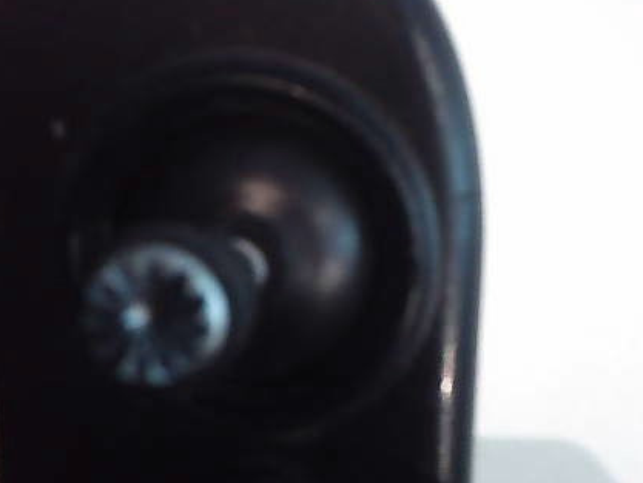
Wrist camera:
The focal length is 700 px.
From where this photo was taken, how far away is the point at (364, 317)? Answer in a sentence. The camera is 61 millimetres from the point at (364, 317).
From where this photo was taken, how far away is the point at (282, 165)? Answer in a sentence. The camera is 61 millimetres from the point at (282, 165).
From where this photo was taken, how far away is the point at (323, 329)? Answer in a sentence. The camera is 61 millimetres from the point at (323, 329).
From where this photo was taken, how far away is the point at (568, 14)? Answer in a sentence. The camera is 92 millimetres from the point at (568, 14).
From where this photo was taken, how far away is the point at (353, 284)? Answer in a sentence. The camera is 61 millimetres from the point at (353, 284).
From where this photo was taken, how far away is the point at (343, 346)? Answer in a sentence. The camera is 62 millimetres from the point at (343, 346).
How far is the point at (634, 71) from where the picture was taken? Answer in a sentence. The depth is 93 millimetres.
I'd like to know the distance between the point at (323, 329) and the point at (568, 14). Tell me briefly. Around 59 millimetres, point to point.
